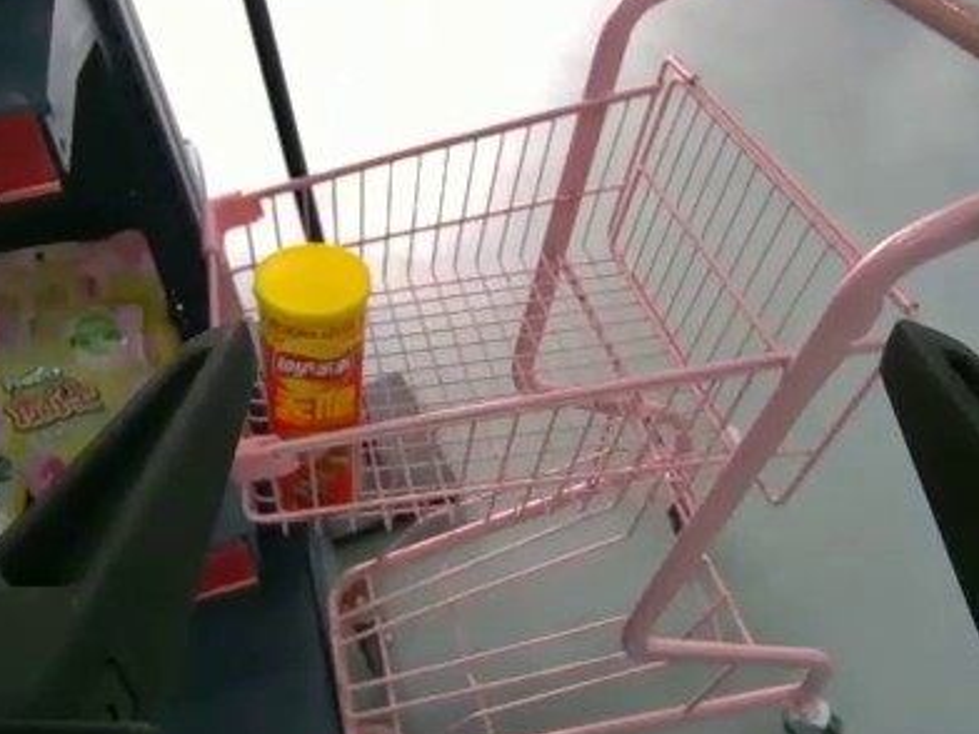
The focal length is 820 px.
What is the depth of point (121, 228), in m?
0.734
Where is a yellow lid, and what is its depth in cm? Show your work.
Pixel: (313, 278)
Opposite edges: (255, 280), (370, 280)
Size in the image = 370 - 255 = 115 px
True size ≈ 6.7 cm
Distance from the camera = focal length × true size / size in the image = 820 × 6.7 / 115 = 47.8 cm
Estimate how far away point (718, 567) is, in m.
1.320
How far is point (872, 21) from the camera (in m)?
2.637
